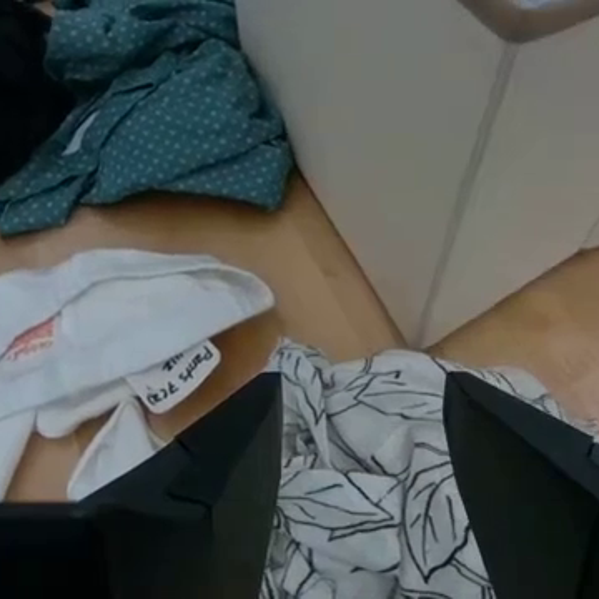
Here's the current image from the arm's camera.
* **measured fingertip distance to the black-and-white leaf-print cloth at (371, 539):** 0.146 meters
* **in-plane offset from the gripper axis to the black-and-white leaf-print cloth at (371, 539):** right by 0.015 meters; down by 0.119 meters
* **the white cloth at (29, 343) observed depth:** 0.316 meters
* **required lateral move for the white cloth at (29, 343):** left
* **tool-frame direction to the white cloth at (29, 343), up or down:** down
